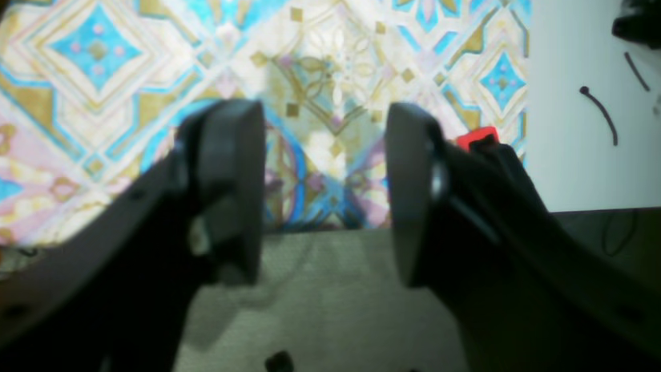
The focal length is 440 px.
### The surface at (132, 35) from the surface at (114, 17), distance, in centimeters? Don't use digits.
one centimetre

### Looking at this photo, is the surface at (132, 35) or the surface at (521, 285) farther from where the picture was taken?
the surface at (132, 35)

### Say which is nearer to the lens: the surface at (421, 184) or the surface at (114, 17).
the surface at (421, 184)

